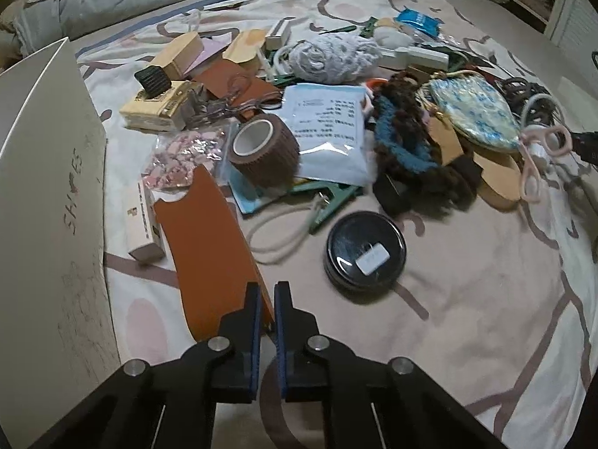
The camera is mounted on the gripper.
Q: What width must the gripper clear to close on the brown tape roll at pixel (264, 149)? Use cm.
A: 4.6 cm
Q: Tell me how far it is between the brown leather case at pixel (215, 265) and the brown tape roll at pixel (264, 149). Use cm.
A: 7.0 cm
